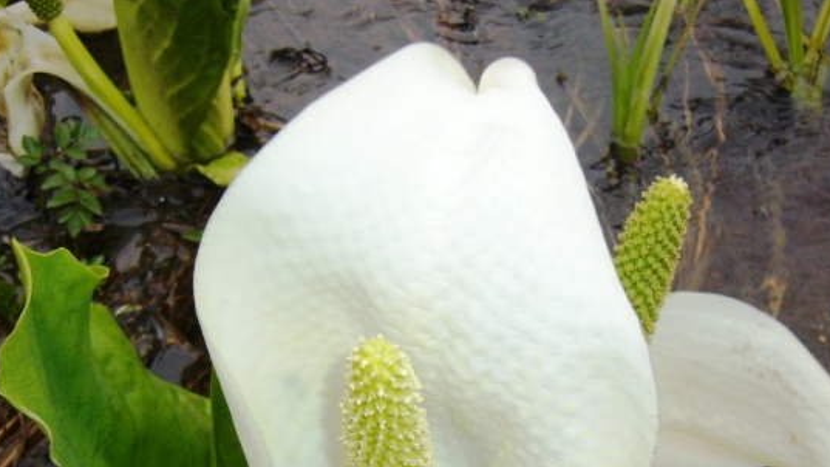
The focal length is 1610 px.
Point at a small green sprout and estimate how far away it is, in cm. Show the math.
Position in the image: (68, 175)
Opposite edges: (57, 124), (82, 231)
Size in the image = √((82 − 57)² + (231 − 124)²) = 110 px
Real size ≈ 3.9 cm
Depth = focal length × real size ÷ size in the image = 1610 × 3.9 ÷ 110 = 57.1 cm
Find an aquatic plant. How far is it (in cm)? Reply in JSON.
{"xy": [493, 410], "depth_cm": 33.4}
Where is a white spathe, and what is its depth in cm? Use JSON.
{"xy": [455, 299], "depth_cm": 32.4}
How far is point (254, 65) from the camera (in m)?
0.657
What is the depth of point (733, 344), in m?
0.405
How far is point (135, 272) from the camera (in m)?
0.561
